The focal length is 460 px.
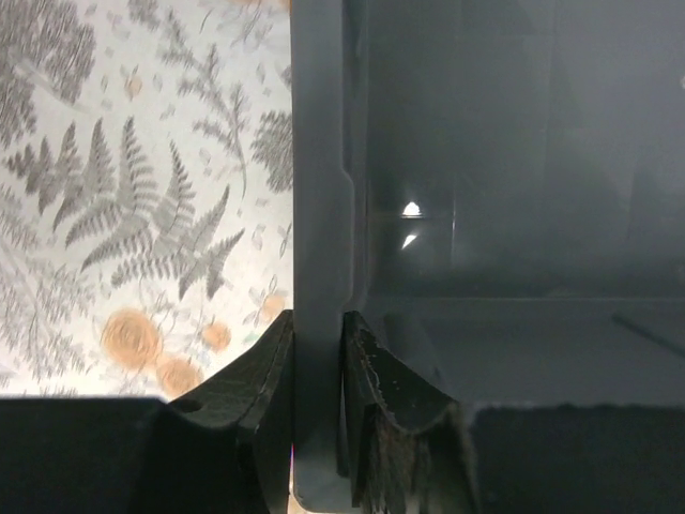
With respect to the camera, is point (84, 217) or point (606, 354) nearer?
point (606, 354)

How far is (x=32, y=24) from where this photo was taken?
268 mm

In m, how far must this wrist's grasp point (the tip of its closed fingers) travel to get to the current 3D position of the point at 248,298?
0.15

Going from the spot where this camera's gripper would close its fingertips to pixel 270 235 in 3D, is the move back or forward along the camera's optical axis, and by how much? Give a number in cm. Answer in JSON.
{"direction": "forward", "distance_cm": 13.5}

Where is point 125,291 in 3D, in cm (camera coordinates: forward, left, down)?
(29.2, 14.0, 2.2)

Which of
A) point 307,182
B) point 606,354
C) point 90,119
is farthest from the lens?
point 90,119

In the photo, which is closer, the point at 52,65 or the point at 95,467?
the point at 95,467

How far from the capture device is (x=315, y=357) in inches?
4.87

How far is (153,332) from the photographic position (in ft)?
0.97

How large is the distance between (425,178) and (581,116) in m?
0.10

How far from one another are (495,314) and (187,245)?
0.631 feet

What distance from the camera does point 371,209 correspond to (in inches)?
10.80

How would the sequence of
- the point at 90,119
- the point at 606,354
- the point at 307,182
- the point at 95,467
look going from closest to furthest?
the point at 95,467, the point at 307,182, the point at 606,354, the point at 90,119

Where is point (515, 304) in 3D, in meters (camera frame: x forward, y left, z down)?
(0.291, -0.107, 0.030)

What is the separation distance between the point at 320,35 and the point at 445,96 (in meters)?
0.16

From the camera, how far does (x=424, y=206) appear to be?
0.28 meters

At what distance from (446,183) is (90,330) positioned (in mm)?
246

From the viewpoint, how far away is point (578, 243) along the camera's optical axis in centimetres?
28.8

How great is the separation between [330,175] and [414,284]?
0.568 feet

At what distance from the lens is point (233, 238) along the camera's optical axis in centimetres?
28.5

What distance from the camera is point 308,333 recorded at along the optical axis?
123mm

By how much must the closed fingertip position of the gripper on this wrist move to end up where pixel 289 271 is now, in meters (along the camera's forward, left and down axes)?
(0.138, 0.026, -0.011)

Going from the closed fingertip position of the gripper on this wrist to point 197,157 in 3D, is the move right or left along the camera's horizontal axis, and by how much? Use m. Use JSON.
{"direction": "left", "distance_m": 0.081}

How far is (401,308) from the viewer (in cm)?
27.6

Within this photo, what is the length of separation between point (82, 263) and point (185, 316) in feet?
0.24

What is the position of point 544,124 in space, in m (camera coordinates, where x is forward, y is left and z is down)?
(0.273, -0.116, -0.076)

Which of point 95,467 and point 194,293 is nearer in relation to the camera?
point 95,467
